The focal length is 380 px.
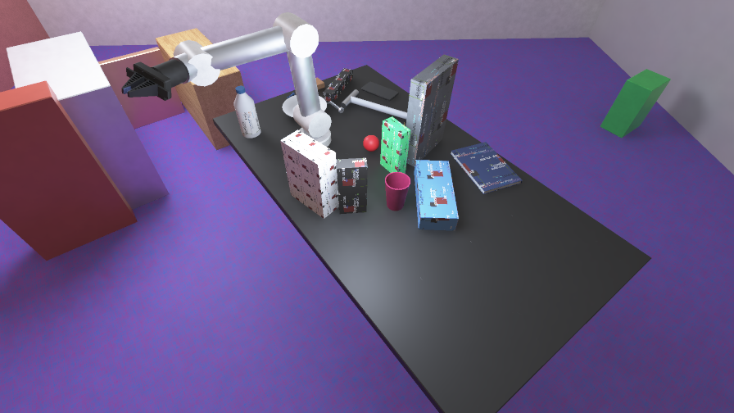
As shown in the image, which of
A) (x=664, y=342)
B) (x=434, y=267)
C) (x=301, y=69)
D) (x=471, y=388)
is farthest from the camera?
(x=664, y=342)

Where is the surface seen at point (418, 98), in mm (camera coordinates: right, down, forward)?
(149, -313, 1089)

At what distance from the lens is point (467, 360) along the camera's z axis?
2.766 feet

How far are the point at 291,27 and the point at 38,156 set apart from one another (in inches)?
58.69

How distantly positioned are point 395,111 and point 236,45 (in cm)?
63.4

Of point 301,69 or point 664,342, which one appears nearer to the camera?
point 301,69

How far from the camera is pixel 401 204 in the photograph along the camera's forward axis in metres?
1.12

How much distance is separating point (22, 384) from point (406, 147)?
6.304 feet

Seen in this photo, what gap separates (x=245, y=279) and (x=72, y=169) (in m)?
0.98

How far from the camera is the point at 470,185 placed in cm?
121.6

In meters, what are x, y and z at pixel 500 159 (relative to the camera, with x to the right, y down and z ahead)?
(0.458, -0.161, 1.284)

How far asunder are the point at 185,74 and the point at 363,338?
1.33 meters

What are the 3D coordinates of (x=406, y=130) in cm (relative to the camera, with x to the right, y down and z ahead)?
(11.8, -22.5, 111.6)

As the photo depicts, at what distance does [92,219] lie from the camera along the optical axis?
6.715 feet

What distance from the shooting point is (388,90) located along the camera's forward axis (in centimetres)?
157.5

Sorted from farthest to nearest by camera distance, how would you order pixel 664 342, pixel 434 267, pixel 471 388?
1. pixel 664 342
2. pixel 434 267
3. pixel 471 388

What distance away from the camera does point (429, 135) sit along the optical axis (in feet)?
4.09

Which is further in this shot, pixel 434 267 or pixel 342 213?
pixel 342 213

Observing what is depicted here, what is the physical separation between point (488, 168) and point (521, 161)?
1.56 meters

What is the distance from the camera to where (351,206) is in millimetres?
1103

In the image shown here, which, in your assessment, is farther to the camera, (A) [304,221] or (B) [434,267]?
(A) [304,221]

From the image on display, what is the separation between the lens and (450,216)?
105.1 centimetres

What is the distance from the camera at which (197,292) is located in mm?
1926
